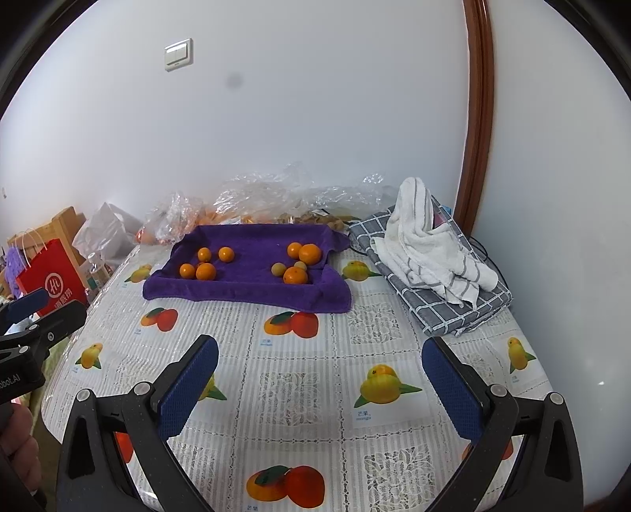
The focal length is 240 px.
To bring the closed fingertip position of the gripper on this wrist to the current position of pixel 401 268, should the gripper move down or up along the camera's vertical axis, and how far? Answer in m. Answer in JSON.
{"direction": "up", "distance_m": 0.036}

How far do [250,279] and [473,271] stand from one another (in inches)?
15.82

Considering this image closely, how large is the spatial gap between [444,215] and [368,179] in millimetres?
194

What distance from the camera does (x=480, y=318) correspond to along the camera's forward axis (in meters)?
0.34

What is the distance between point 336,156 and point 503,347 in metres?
0.56

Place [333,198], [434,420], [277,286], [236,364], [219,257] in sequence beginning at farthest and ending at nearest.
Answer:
1. [333,198]
2. [219,257]
3. [277,286]
4. [236,364]
5. [434,420]

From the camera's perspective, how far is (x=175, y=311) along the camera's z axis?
37.7cm

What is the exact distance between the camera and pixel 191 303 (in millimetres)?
393

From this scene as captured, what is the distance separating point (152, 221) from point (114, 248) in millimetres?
216

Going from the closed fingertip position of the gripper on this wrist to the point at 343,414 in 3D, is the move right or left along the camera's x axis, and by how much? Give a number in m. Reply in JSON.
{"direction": "right", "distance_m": 0.026}

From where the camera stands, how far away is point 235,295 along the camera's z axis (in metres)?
0.39

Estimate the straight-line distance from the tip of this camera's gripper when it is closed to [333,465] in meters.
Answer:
0.19

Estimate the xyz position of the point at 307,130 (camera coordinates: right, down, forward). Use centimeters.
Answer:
(-3.3, -34.4, 53.5)

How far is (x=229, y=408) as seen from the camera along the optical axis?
0.25m

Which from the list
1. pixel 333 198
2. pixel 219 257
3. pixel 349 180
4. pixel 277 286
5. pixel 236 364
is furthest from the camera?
pixel 349 180

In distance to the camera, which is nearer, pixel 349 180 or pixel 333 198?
pixel 333 198

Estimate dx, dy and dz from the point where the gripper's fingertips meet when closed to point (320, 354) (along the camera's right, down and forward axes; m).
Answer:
(-0.001, 0.082, 0.191)

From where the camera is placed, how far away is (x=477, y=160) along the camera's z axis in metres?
0.52

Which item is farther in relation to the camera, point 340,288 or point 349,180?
point 349,180

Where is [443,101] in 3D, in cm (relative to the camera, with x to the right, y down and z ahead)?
(32.2, -43.9, 46.4)

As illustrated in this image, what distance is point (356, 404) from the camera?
25.7cm

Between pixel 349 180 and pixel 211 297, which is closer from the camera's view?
pixel 211 297

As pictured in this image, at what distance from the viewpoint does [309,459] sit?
0.20 meters

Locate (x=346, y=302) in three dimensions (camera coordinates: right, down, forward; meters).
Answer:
(0.043, 0.055, 0.385)

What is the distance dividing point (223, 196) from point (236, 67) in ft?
1.15

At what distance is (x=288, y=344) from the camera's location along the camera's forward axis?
335 millimetres

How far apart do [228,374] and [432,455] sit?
0.907ft
